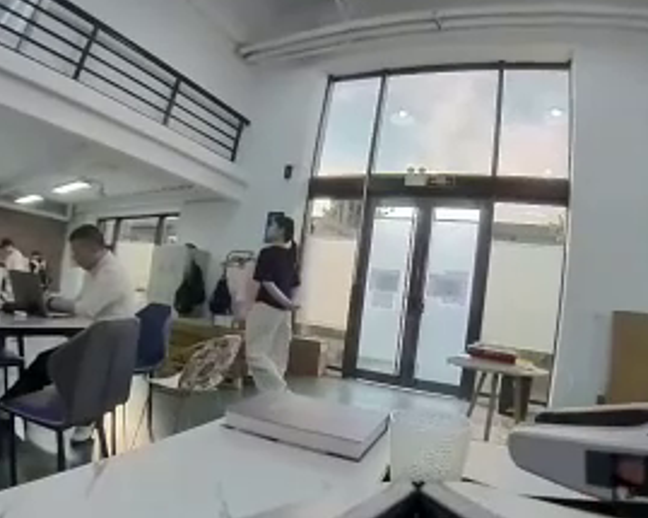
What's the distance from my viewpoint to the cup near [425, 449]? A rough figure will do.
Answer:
0.29 meters
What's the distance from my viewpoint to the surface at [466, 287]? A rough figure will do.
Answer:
3.99 meters
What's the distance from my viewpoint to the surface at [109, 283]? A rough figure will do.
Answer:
2.03 meters
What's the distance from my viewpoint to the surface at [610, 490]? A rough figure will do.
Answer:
0.12 meters
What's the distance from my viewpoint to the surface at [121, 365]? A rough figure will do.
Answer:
1.40 meters
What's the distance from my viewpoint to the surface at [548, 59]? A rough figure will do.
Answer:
3.87 meters
